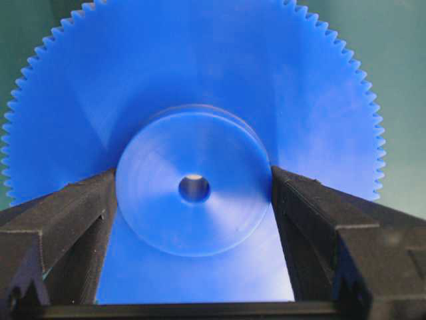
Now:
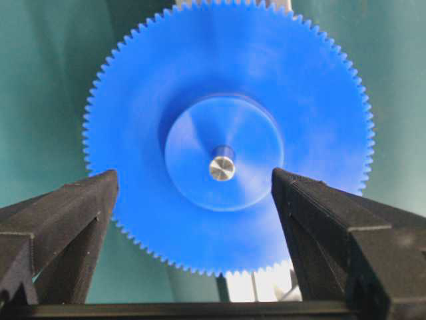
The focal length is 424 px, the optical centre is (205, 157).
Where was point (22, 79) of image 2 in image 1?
out of view
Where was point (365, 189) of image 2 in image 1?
hidden
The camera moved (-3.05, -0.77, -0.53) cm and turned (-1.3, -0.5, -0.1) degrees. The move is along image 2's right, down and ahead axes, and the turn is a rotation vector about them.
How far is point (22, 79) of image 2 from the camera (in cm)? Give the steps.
In image 1: out of view, so can't triangulate
Estimated depth ≈ 26.9 cm
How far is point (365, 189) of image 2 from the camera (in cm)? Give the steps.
In image 1: hidden, so can't triangulate
Estimated depth ≈ 28.0 cm
